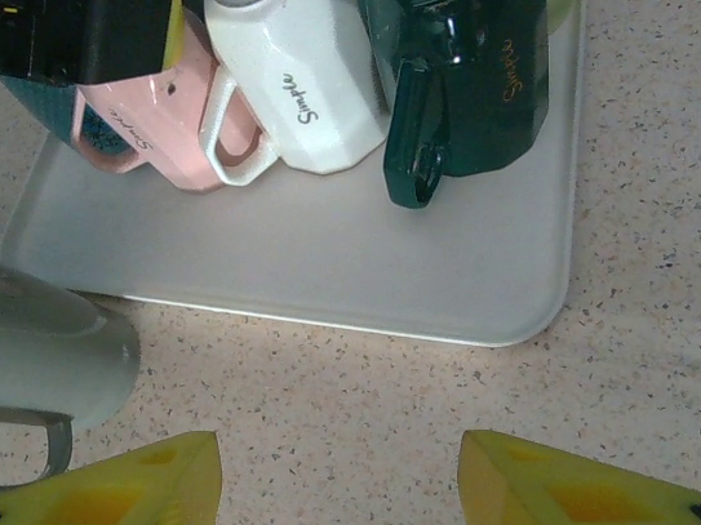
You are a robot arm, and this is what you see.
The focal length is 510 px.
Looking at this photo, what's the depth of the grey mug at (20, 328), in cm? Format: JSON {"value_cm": 22.2}
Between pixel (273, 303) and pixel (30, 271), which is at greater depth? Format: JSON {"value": "pixel (30, 271)"}
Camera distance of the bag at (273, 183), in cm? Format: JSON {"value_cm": null}
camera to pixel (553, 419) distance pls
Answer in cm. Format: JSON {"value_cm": 22.9}
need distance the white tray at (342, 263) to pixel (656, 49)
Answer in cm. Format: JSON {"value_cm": 20.8}
